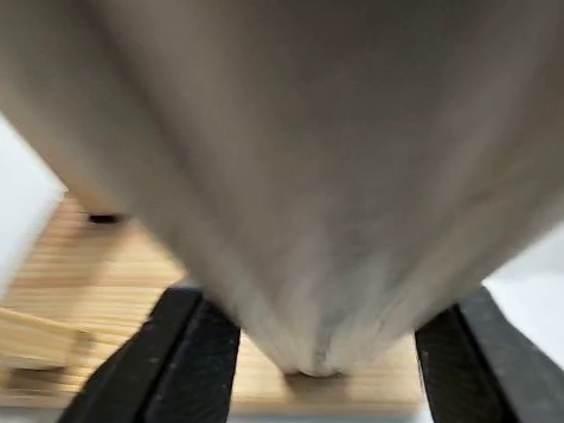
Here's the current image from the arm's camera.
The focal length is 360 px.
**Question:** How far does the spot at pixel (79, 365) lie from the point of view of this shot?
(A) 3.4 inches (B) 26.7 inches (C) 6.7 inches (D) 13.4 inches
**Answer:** C

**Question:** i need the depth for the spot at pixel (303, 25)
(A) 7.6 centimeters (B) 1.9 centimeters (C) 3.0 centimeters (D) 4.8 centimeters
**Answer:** C

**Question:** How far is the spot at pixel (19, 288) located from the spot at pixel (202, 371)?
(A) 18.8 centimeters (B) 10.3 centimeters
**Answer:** A

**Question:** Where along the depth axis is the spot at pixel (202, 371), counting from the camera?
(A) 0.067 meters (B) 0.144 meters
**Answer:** A

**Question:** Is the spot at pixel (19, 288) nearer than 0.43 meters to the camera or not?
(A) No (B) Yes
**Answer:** B

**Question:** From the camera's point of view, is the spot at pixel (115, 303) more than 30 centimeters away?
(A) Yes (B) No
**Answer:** B

